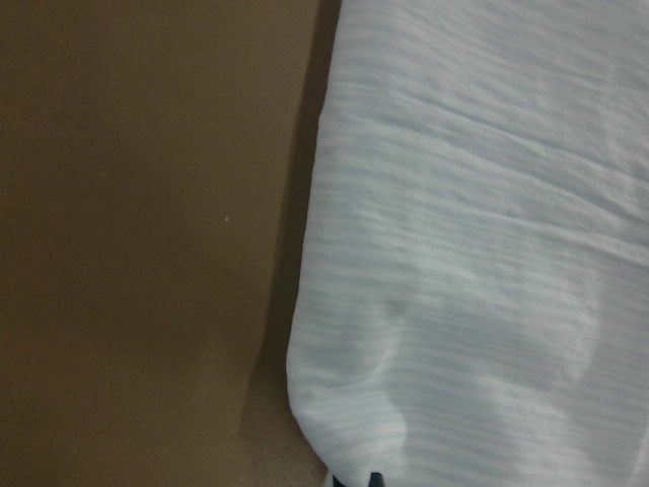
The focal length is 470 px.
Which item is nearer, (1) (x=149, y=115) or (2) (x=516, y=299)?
(1) (x=149, y=115)

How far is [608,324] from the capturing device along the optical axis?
0.181 metres

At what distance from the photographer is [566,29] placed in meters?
0.172

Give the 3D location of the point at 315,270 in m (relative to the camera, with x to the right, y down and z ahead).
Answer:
(-0.003, 0.008, 0.153)

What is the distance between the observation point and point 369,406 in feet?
0.502

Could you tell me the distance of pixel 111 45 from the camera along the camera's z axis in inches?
5.59

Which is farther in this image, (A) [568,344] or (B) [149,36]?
(A) [568,344]

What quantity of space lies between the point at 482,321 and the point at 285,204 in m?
0.081

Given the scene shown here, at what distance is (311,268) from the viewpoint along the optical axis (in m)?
0.154

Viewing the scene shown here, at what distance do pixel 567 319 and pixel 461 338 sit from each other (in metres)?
0.044

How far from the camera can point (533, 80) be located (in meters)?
0.168

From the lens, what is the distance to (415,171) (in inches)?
6.21

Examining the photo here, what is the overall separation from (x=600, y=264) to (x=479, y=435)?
79 mm

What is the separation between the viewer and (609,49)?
0.176 metres

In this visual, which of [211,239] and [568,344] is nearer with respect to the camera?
[211,239]

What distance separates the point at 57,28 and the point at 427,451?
0.588ft

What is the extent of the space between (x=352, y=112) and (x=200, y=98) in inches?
1.90

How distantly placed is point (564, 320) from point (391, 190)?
8.4 centimetres

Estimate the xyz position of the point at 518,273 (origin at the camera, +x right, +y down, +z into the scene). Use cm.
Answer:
(7.0, 1.0, 17.0)

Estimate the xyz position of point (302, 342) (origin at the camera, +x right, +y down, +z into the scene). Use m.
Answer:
(-0.007, 0.031, 0.150)

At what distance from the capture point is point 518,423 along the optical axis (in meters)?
0.174
